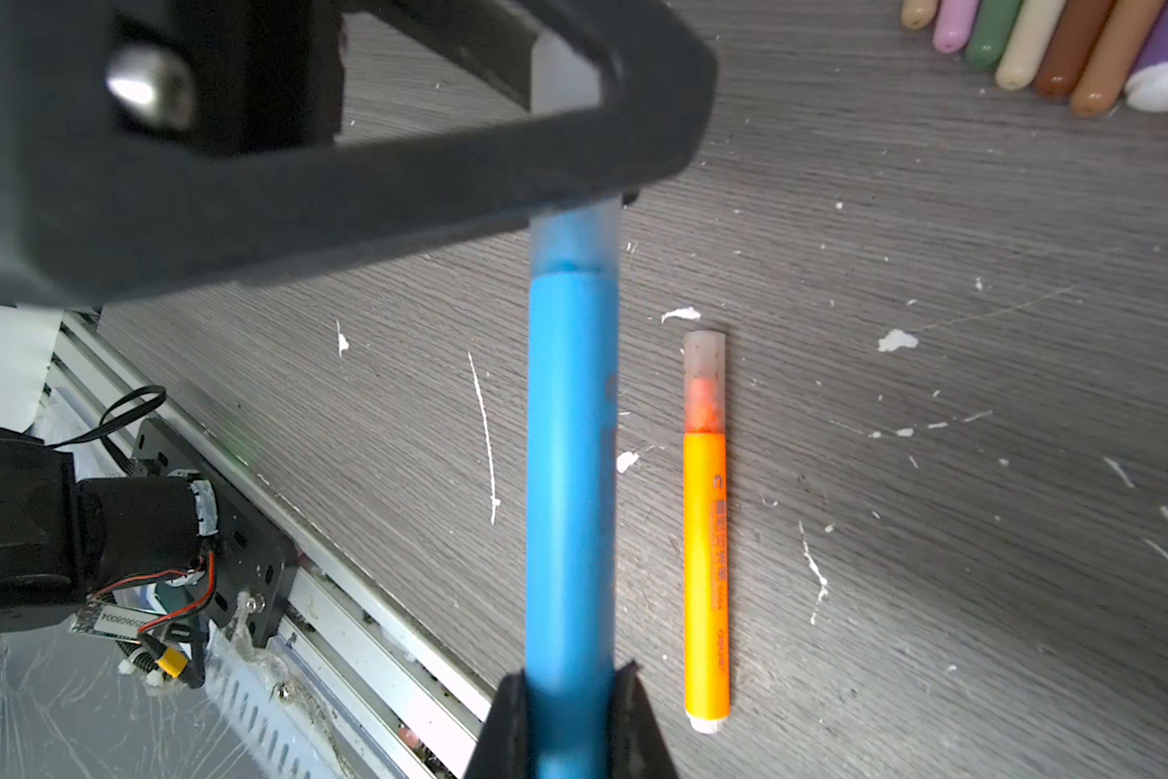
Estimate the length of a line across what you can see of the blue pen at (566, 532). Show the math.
Actual size: about 1.3 cm
Edges: (527, 532), (614, 533)
Size in pixels = sqrt((614 - 527)^2 + (533 - 532)^2) = 87 px
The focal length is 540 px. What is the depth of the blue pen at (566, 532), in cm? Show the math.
Distance = focal length * actual size / size in pixels = 540 * 1.3 / 87 = 8.1 cm
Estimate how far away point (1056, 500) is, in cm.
15.6
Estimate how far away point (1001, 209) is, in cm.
16.8
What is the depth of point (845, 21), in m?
0.195
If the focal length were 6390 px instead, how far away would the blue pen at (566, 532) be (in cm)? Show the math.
Distance = focal length * actual size / size in pixels = 6390 * 1.3 / 87 = 95.5 cm
